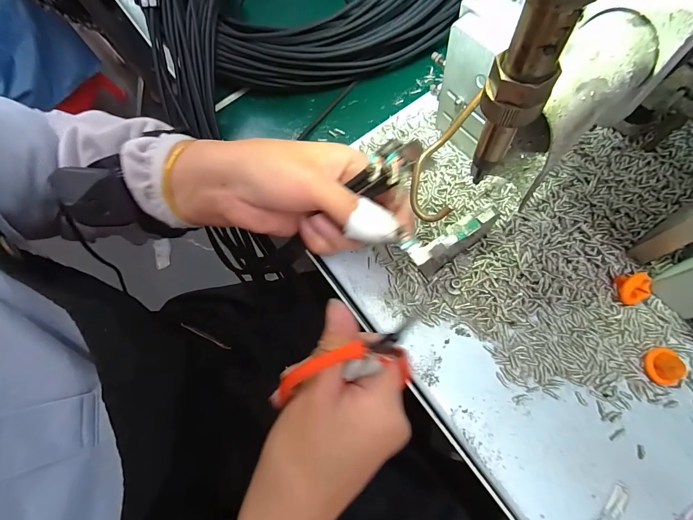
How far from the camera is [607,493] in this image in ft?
0.58

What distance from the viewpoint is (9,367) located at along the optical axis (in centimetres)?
16.3

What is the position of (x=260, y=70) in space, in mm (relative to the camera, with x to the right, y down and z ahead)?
(-74, -163, 289)

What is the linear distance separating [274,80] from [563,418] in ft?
1.07

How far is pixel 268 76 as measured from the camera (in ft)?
0.95

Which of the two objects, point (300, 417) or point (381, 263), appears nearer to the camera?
point (300, 417)

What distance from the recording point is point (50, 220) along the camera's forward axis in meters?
0.26

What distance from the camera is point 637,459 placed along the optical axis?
18.1cm

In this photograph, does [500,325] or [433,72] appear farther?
[433,72]

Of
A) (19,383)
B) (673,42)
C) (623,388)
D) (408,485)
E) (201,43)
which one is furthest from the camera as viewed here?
(408,485)

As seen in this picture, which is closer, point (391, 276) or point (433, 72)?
point (391, 276)

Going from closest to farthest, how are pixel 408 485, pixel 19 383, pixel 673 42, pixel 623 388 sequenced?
1. pixel 673 42
2. pixel 19 383
3. pixel 623 388
4. pixel 408 485

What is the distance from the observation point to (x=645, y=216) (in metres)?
0.22

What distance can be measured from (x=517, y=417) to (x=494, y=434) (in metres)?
0.02

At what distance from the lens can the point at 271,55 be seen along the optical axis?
0.917 ft

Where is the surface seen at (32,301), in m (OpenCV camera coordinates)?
(-0.163, 0.022, 0.175)

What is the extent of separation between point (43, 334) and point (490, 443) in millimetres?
250

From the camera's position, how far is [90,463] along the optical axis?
0.18 metres

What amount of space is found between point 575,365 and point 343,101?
10.68 inches

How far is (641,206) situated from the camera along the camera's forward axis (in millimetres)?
224

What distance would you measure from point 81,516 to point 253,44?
334 mm

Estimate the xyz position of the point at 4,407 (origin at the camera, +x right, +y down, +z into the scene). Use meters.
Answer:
(-0.162, 0.070, 0.159)

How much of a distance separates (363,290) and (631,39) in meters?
0.17
